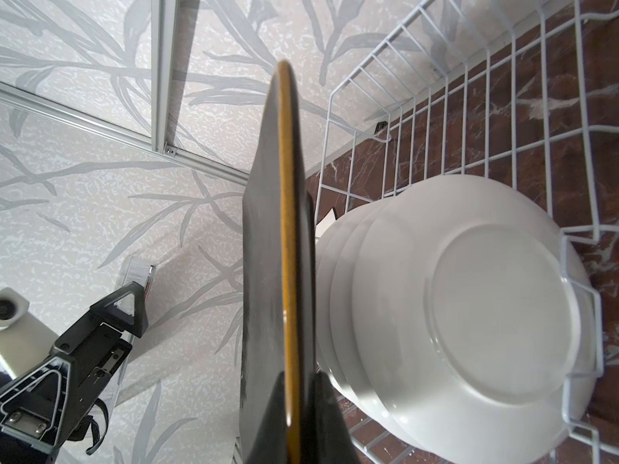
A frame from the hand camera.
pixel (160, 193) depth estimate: 741 millimetres
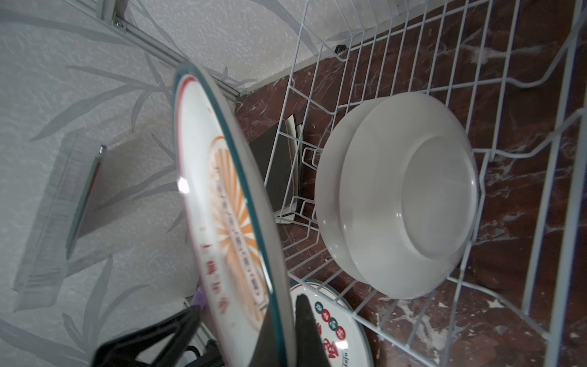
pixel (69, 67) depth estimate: 516 millimetres
